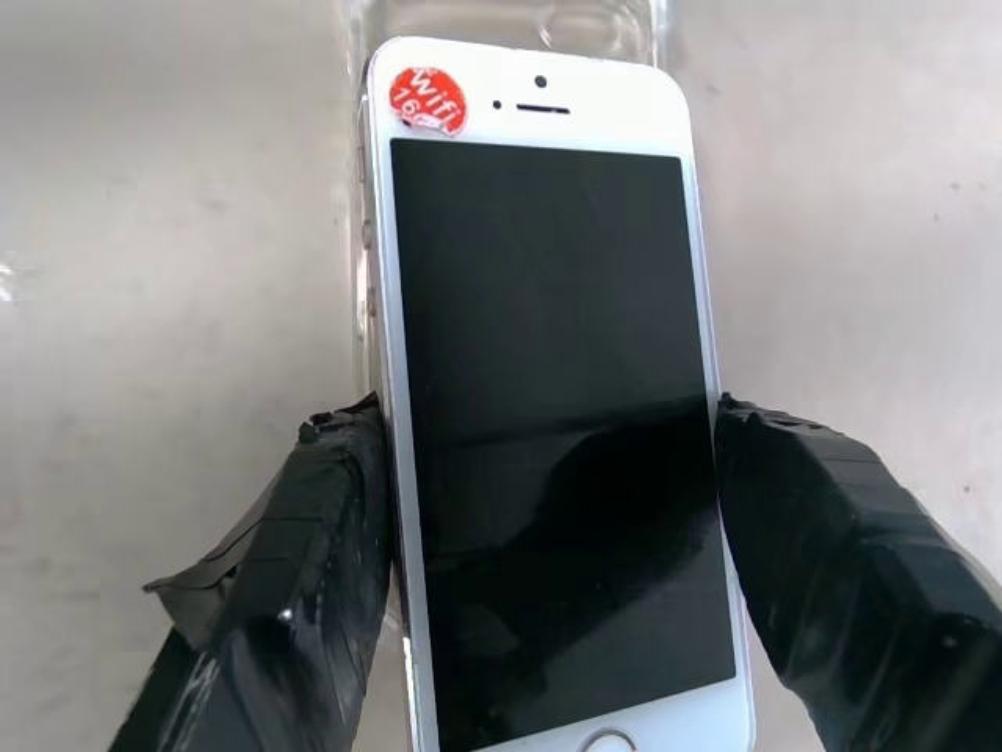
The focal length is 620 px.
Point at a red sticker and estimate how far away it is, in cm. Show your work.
Position in the image: (426, 97)
Endpoints: (392, 88), (465, 108)
Apparent span = sqrt((465 - 392)^2 + (108 - 88)^2) = 76 px
Actual span: about 1.1 cm
Depth = focal length * actual span / apparent span = 620 * 1.1 / 76 = 9.0 cm
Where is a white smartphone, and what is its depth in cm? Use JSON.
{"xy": [575, 614], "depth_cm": 9.0}
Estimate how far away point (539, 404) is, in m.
0.092
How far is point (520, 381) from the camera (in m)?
0.091
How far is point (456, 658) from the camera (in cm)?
8.4
